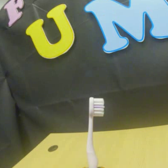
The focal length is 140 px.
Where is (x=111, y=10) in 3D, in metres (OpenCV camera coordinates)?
(0.103, -0.359, 0.483)

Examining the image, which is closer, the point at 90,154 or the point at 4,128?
the point at 90,154

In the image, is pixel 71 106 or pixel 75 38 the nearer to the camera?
pixel 75 38

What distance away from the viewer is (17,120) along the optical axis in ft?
2.93

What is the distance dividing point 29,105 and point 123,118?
63.6cm

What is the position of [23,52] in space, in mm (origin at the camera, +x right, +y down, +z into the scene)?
(-387, -248, 799)

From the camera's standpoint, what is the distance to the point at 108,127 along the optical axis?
64.3cm

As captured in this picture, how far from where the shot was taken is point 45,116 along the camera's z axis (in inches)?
32.85

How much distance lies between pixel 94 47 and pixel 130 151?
1.633 feet

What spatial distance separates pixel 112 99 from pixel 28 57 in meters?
0.58

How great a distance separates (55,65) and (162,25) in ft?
1.82

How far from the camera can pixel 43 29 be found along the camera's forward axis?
695 millimetres

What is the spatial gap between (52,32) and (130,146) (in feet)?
2.34

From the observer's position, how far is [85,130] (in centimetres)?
71.6

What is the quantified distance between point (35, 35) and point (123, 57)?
531 millimetres

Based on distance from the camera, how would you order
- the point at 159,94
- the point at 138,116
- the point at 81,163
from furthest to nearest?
the point at 138,116
the point at 159,94
the point at 81,163

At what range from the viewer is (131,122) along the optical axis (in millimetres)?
563

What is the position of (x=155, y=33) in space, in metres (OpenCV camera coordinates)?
(0.246, -0.223, 0.414)

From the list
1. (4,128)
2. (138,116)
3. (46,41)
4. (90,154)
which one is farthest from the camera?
(4,128)

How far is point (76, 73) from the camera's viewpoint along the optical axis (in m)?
0.67

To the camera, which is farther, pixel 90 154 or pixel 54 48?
pixel 54 48

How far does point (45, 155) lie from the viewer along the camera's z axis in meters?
0.49

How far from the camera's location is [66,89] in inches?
28.11
